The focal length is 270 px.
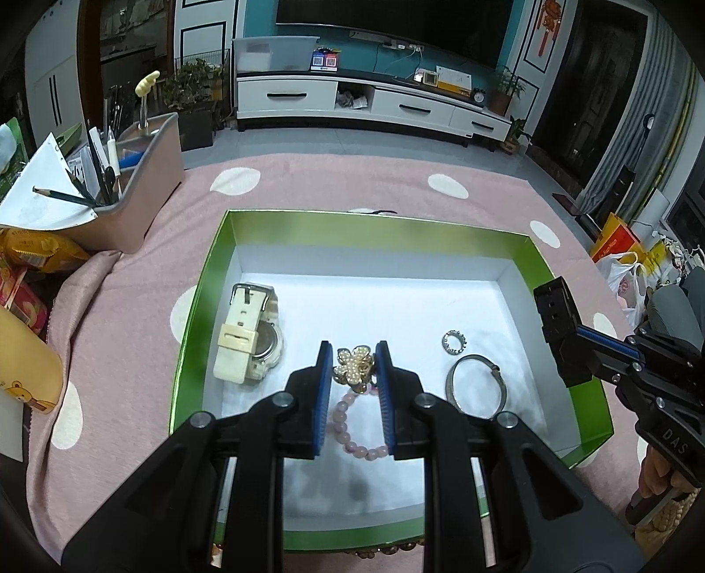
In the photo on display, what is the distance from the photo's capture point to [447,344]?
0.217 metres

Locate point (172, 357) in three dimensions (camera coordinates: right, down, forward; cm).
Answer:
(-14.2, 6.1, 17.4)

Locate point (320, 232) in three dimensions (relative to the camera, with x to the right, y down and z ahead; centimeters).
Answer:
(-2.5, -3.6, 20.4)

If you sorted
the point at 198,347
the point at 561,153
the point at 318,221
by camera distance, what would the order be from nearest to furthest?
1. the point at 198,347
2. the point at 318,221
3. the point at 561,153

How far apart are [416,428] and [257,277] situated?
0.198 m

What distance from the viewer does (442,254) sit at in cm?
23.6

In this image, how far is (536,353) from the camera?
0.679 feet

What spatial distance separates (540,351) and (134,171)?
444mm

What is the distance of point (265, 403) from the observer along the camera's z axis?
76 millimetres

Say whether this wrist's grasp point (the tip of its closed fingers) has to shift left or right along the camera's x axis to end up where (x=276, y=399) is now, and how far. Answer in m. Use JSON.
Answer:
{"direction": "left", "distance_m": 0.024}

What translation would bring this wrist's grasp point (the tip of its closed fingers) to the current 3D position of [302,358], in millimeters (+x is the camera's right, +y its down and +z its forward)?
(-37, 24, 64)

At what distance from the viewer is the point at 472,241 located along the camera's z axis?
22.6cm

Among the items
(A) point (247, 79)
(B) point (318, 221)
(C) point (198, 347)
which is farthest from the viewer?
(A) point (247, 79)

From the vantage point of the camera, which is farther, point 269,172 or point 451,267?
point 269,172

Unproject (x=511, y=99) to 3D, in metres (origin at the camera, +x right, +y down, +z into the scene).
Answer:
(1.410, -1.592, 1.696)

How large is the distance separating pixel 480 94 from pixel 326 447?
2.349 meters

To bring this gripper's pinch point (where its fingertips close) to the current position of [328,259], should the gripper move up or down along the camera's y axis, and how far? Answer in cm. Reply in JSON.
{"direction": "up", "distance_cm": 5.1}

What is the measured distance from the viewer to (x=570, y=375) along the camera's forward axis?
0.361 feet

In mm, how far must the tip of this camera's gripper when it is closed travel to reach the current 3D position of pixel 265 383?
87

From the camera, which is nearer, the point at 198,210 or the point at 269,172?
the point at 198,210

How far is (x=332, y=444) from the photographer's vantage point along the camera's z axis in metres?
0.156

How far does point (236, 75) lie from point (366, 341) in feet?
5.448

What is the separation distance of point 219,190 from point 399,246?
9.65 inches

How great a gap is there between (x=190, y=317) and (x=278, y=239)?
10.0 cm

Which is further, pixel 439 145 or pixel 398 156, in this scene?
pixel 439 145

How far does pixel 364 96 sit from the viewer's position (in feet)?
4.880

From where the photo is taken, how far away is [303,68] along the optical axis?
1220 millimetres
